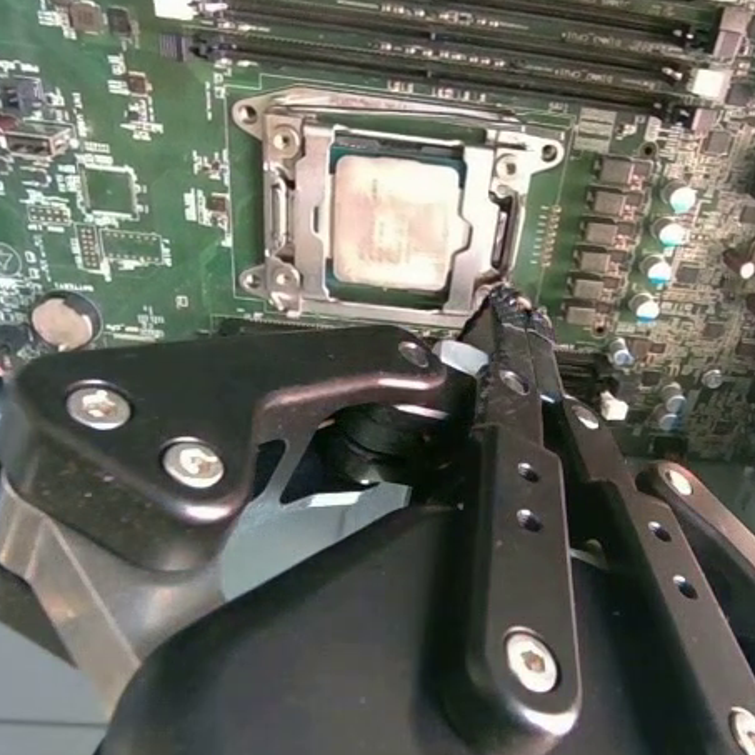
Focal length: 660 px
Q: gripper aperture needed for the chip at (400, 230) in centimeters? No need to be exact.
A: about 4 cm
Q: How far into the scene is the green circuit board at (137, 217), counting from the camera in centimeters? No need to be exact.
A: about 22 cm
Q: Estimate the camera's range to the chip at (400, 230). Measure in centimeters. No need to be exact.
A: about 21 cm
